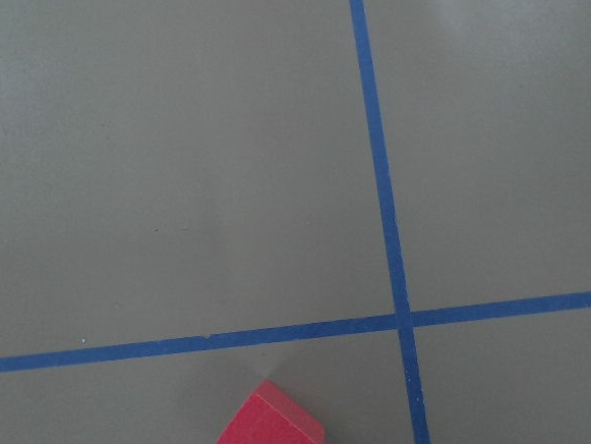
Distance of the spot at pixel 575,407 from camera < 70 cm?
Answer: yes
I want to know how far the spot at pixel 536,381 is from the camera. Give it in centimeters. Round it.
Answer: Depth: 30 cm.
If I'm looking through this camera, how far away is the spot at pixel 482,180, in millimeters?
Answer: I'd say 323 mm.
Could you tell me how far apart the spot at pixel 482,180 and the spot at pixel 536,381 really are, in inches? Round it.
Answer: My estimate is 5 in.
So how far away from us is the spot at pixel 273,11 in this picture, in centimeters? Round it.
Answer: Approximately 36 cm.
